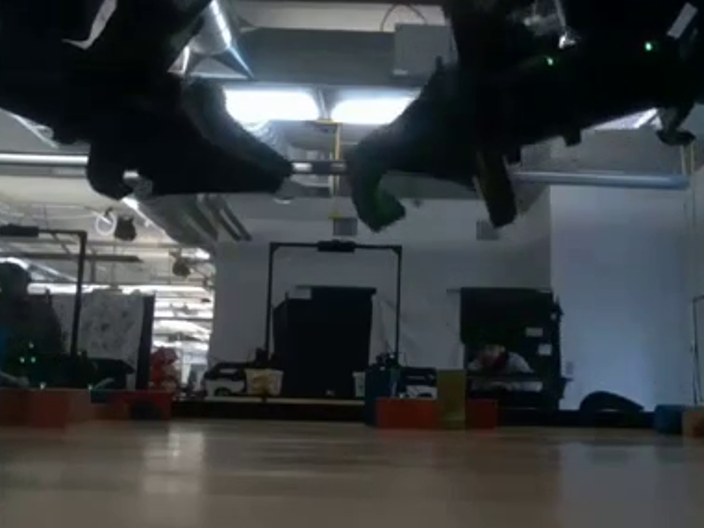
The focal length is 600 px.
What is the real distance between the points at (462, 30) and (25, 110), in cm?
27.7
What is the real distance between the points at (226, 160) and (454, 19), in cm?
16.0
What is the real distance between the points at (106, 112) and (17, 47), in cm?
11.1
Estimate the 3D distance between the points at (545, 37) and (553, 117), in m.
0.059
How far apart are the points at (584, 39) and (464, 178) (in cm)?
11.5
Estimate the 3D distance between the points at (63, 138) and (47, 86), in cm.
3.2
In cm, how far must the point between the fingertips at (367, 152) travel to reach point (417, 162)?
3.7
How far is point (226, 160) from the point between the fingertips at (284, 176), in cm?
4.8
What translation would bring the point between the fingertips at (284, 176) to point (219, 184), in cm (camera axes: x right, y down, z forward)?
-3.6, 1.3, -3.2
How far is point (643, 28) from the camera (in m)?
0.380
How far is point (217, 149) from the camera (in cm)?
37.7
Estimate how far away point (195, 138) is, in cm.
37.0
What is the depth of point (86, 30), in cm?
41.5
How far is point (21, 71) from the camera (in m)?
0.369
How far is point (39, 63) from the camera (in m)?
0.369
